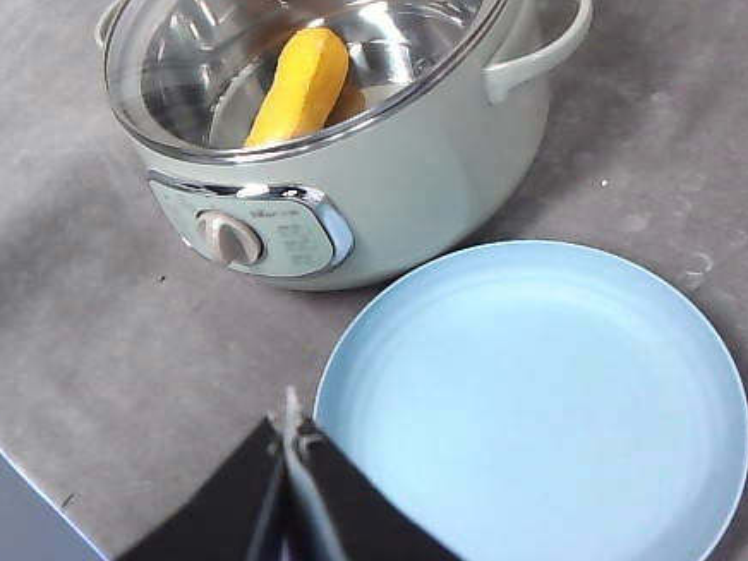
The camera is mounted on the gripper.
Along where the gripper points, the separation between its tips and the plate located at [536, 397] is 22.6 cm.
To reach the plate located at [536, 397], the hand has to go right.
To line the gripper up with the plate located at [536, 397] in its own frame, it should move 12.5 cm right and 12.1 cm down.
